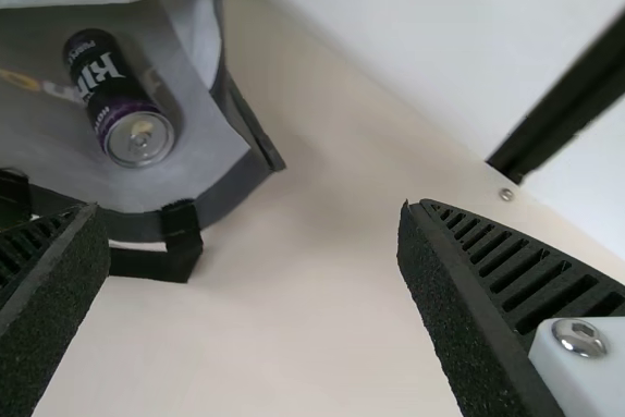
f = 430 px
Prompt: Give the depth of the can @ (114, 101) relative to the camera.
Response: 12.8 in

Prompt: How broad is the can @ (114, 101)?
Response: 1.8 in

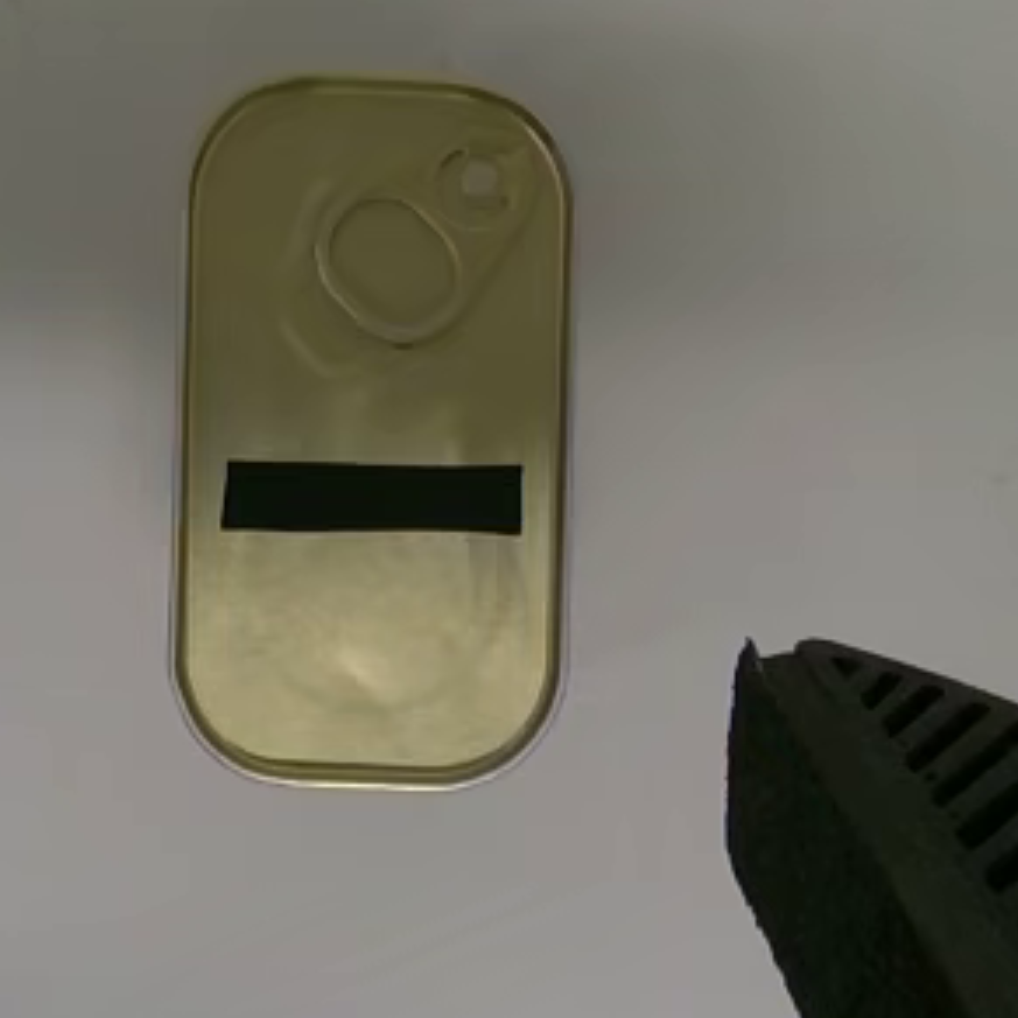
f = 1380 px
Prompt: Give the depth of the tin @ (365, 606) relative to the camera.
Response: 7.8 in

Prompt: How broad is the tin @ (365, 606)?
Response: 2.2 in

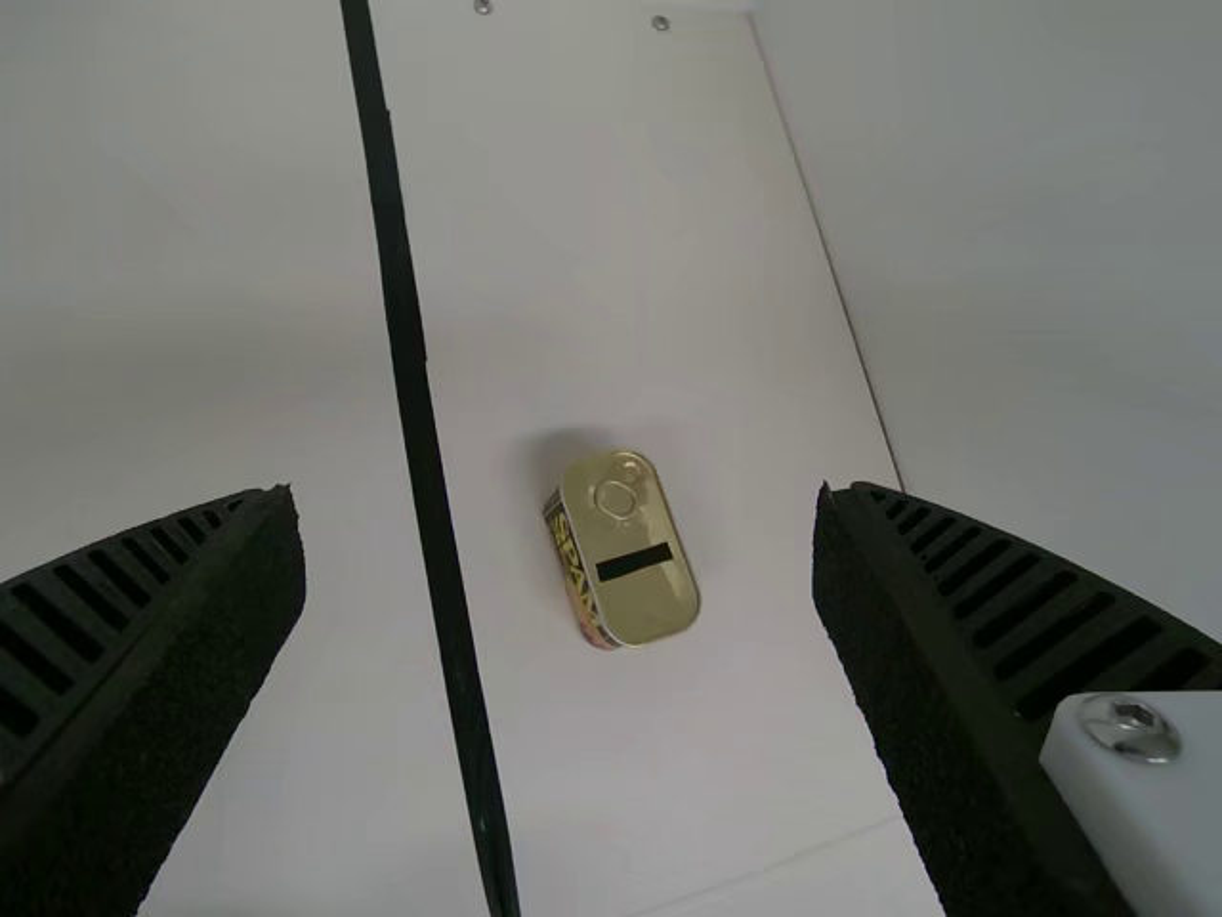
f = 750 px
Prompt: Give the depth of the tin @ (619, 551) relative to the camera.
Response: 15.2 in

